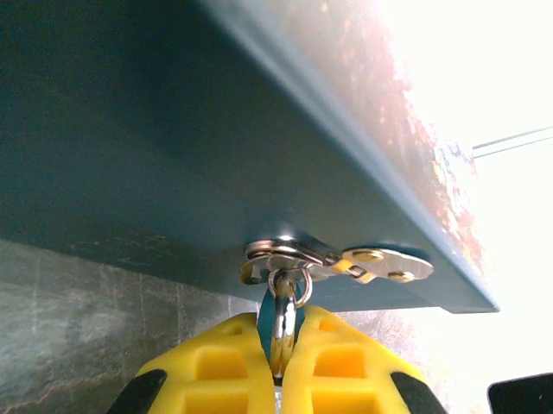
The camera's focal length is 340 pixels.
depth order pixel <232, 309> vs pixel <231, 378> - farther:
Pixel <232, 309>
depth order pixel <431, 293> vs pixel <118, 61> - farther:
Pixel <431, 293>
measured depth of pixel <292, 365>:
65 mm
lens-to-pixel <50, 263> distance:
74 mm
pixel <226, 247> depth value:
74 mm
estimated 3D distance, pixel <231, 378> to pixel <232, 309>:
44 mm
